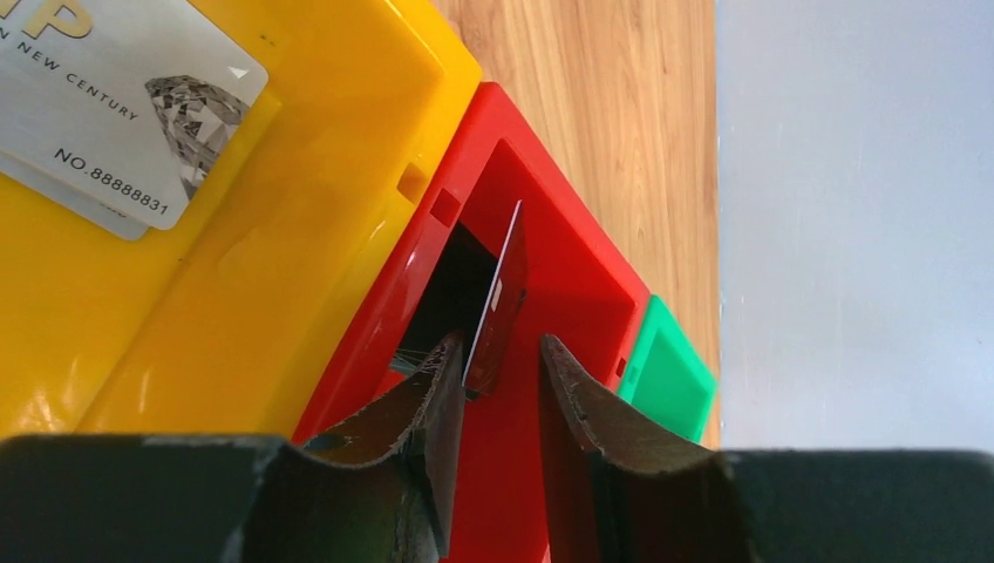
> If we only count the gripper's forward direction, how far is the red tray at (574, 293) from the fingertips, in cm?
4.8 cm
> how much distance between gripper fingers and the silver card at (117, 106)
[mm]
114 mm
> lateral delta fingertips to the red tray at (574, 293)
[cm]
right: 2.9 cm
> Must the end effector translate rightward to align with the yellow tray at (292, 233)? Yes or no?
no
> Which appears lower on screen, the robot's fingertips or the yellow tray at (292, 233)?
the robot's fingertips
